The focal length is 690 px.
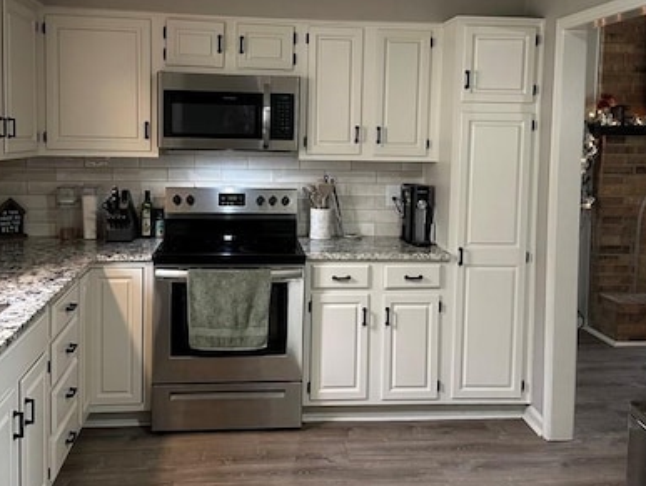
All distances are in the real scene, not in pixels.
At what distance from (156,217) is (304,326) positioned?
3.56 ft

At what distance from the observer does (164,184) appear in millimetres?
3952

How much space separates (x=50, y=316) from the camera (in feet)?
8.91

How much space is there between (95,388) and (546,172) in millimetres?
2513

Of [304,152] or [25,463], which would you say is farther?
[304,152]

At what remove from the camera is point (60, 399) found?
116 inches

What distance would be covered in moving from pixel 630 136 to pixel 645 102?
11.6 inches

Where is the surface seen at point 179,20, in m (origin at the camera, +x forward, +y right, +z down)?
(3.58, -0.76, -1.17)

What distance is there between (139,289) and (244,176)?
91 cm

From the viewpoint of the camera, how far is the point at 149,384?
11.7 ft

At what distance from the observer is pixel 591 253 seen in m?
5.54

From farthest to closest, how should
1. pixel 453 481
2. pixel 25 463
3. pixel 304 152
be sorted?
pixel 304 152
pixel 453 481
pixel 25 463

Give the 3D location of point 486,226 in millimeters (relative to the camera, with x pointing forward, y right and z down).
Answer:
(3623, 854, -90)

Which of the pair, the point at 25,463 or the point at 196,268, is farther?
the point at 196,268

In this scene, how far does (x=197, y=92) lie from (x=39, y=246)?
1154 millimetres

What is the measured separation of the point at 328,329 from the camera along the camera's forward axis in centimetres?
365

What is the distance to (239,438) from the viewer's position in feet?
11.6

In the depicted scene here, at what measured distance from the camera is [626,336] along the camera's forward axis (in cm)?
531

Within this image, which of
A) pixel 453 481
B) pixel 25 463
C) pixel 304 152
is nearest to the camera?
pixel 25 463

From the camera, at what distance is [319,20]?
3674mm

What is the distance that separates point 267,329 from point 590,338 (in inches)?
122

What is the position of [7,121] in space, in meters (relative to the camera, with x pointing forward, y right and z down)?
(3.02, -1.39, -0.54)
